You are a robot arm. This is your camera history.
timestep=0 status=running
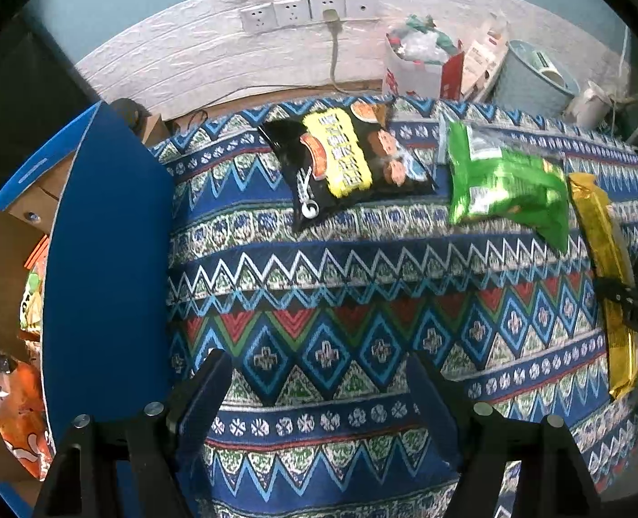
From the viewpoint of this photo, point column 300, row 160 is 173 millimeters away.
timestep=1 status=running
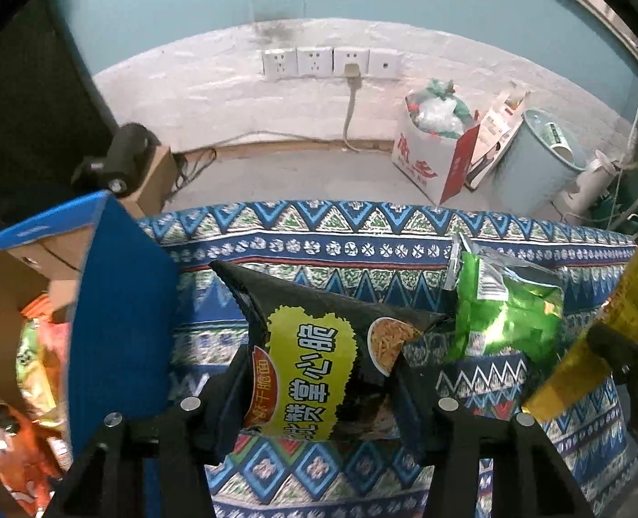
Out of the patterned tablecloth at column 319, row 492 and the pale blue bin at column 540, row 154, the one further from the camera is the pale blue bin.
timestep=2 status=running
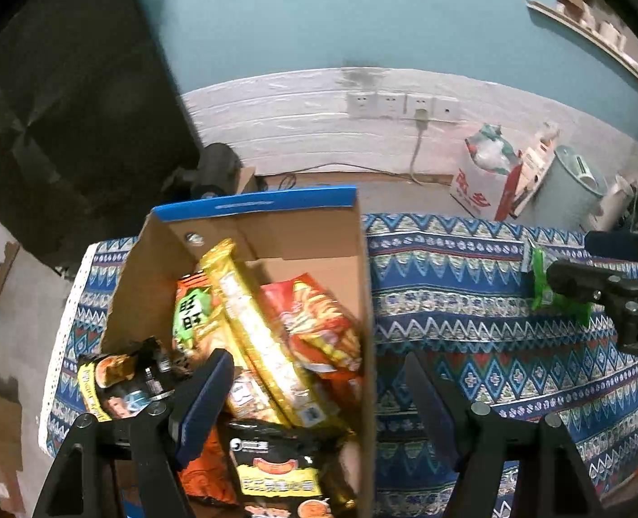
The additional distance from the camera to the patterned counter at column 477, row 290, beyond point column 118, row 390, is 159 millimeters.
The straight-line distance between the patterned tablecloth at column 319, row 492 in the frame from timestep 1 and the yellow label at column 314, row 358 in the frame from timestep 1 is 138 millimeters.
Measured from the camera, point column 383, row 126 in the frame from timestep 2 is 774 millimeters away.
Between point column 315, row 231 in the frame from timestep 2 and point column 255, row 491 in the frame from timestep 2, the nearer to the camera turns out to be point column 255, row 491 in the frame from timestep 2.
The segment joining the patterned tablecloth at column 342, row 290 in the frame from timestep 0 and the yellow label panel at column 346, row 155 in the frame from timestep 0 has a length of 86 millimeters.
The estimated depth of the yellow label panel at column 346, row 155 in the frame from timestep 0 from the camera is 166 millimeters.
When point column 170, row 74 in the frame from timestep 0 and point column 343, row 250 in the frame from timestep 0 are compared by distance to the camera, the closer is point column 343, row 250 in the frame from timestep 0.
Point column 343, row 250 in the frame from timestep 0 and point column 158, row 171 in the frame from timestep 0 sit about 161 millimeters from each other.
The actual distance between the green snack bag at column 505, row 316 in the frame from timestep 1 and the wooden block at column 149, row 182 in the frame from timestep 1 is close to 828 millimeters.
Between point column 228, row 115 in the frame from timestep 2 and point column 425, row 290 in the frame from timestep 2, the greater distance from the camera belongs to point column 228, row 115 in the frame from timestep 2.
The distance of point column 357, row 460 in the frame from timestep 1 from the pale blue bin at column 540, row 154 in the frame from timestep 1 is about 764 millimeters.
